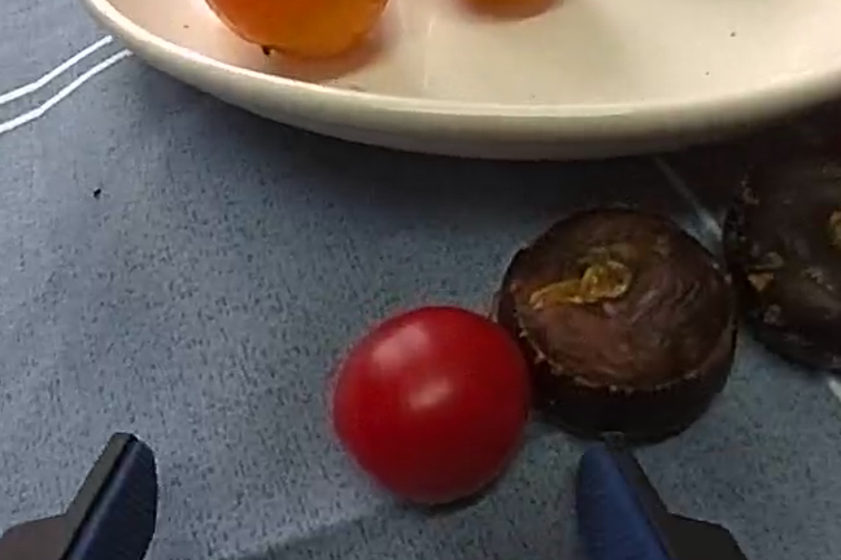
Would pushing the dark wrinkled fruit at x=618, y=306 to the right, as seen from the camera, move it toward the red tomato at x=430, y=394?
Answer: No
Suppose the robot picks up the red tomato at x=430, y=394, then the dark wrinkled fruit at x=618, y=306. Which way does its hand move between the picks, right or left?
Answer: Right
